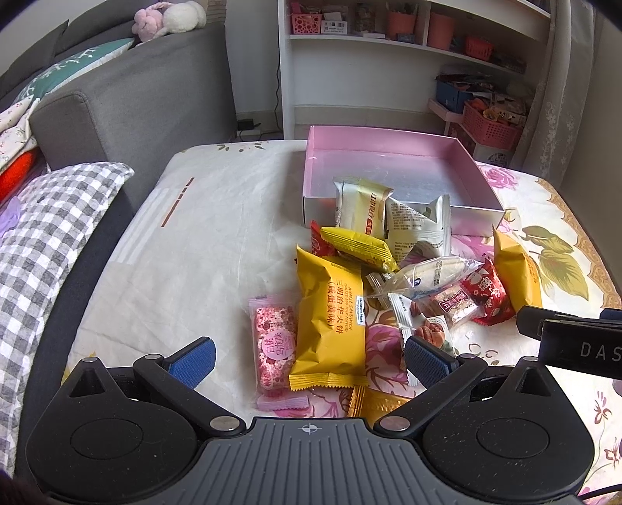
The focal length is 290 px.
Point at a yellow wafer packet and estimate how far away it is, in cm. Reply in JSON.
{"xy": [330, 323], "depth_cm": 20.7}
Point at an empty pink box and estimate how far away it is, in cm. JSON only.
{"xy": [392, 147], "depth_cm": 44.3}
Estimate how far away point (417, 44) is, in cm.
77.1
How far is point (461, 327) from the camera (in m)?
0.255
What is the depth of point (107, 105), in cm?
34.4
